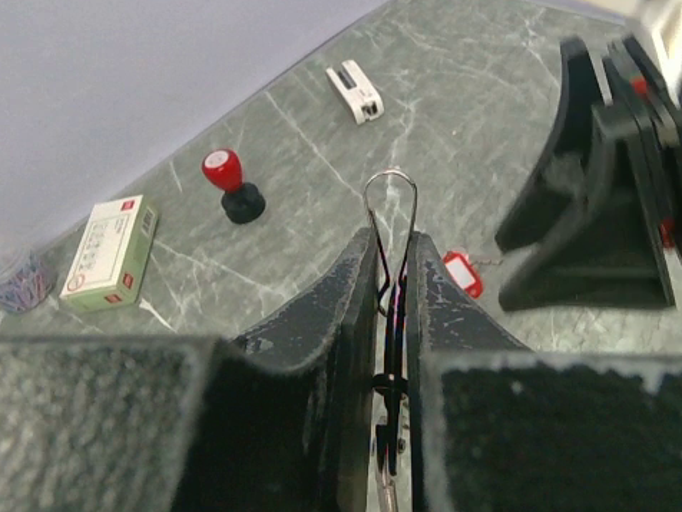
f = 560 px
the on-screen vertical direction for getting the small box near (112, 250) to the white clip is up
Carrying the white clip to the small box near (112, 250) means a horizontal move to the left in the frame.
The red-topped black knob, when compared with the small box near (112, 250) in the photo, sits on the right.
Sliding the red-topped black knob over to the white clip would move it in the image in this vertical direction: up.
